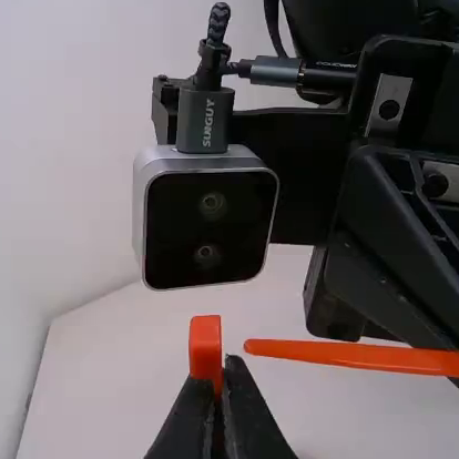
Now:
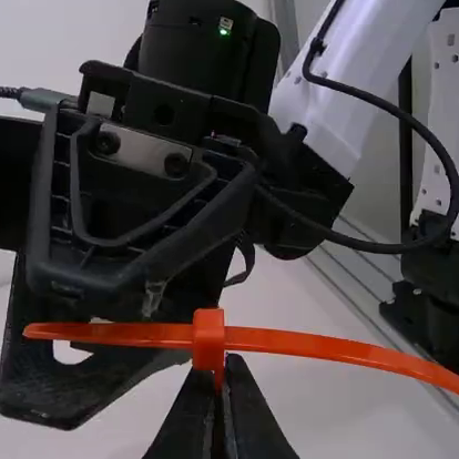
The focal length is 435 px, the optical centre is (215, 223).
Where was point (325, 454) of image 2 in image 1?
[444, 431]
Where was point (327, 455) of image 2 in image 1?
[446, 432]
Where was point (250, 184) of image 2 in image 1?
moved
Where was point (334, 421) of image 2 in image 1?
[447, 398]
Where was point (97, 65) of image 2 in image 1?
moved
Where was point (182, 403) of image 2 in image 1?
on the gripper
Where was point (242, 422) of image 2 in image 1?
on the gripper
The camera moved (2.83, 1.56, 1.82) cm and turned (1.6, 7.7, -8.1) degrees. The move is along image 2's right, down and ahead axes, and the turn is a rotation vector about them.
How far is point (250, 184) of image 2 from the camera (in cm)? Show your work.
In image 1: it moved, so can't triangulate
Depth ≈ 13.5 cm
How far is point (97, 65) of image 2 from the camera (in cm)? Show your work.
In image 1: it moved, so can't triangulate
Depth ≈ 15.5 cm
